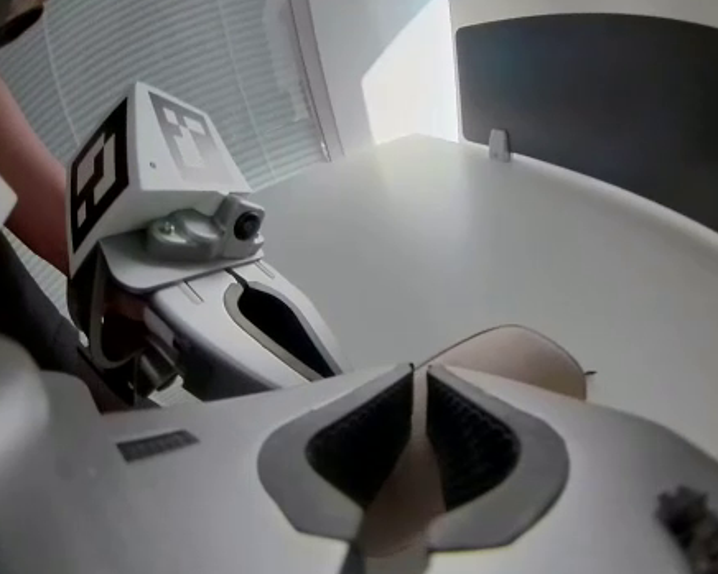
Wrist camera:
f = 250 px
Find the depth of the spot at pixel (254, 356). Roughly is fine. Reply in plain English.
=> Maybe 4 inches.
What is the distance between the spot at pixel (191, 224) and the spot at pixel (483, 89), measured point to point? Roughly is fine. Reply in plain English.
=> They're about 19 inches apart.
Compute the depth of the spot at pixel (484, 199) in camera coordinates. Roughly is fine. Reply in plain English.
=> 12 inches from the camera.
